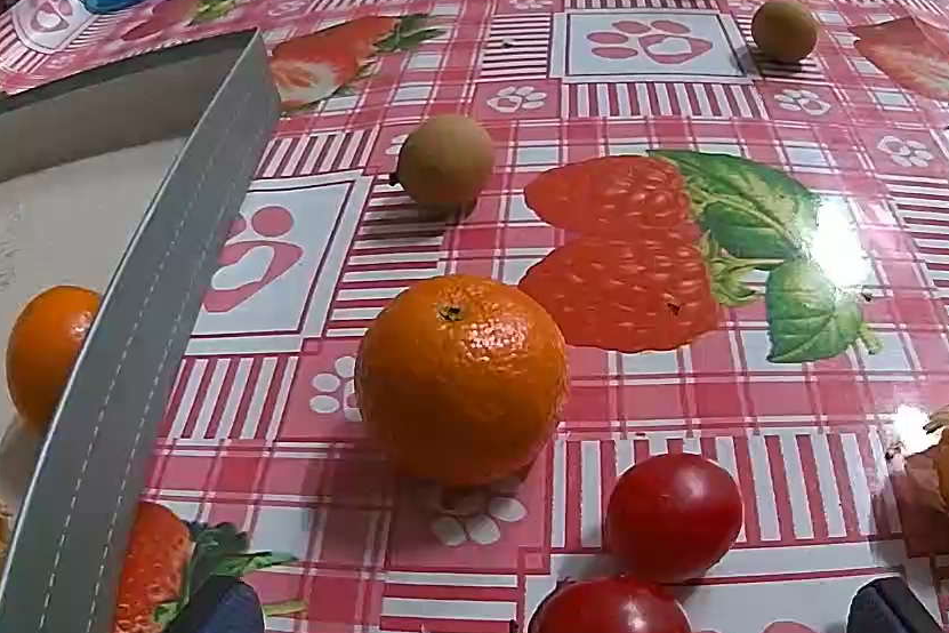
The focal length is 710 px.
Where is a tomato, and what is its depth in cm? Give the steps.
Location: (675, 509)
Edge pixels: (606, 518), (741, 518)
Span in the image = 741 − 606 = 135 px
Physical span ≈ 2.3 cm
Depth = focal length × physical span ÷ span in the image = 710 × 2.3 ÷ 135 = 12.1 cm
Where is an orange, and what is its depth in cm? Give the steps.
Location: (460, 369)
Edge pixels: (361, 349), (560, 410)
Span in the image = √((560 − 361)² + (410 − 349)²) = 208 px
Physical span ≈ 3.6 cm
Depth = focal length × physical span ÷ span in the image = 710 × 3.6 ÷ 208 = 12.3 cm
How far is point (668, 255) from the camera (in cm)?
17.2
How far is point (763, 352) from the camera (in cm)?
15.1
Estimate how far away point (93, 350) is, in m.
0.117
